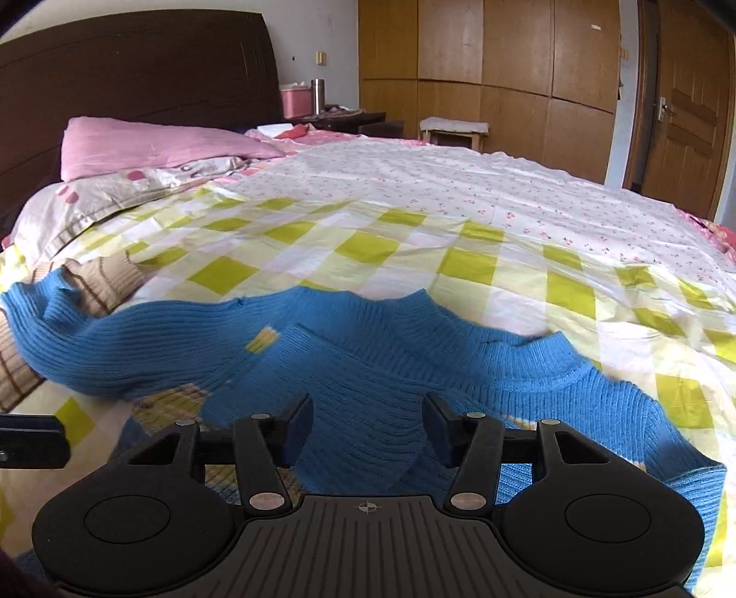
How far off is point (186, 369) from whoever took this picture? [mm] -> It's 215 millimeters away.
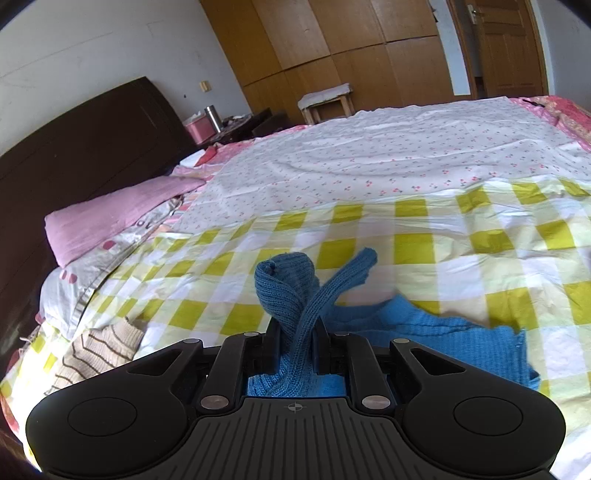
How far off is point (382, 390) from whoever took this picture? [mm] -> It's 61 millimeters away.
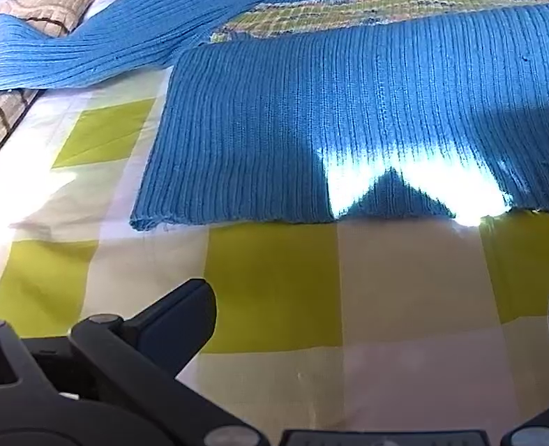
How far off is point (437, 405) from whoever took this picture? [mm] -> It's 156 millimeters away.
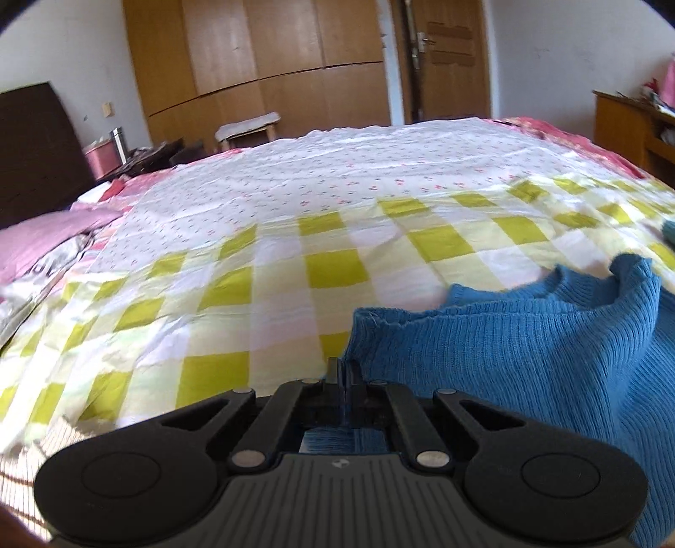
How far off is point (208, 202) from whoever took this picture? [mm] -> It's 596 millimeters away.
